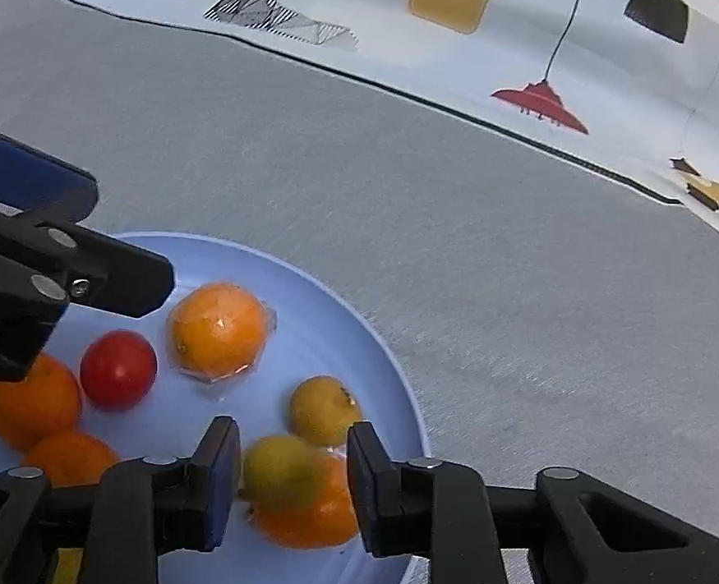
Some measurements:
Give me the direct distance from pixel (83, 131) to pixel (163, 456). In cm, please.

20.9

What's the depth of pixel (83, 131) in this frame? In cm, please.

32.6

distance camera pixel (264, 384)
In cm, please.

24.7

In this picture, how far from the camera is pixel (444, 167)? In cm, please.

37.4

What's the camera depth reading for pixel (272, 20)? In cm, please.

45.8

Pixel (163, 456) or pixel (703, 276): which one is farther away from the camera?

pixel (703, 276)

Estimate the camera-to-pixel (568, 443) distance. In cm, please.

26.8

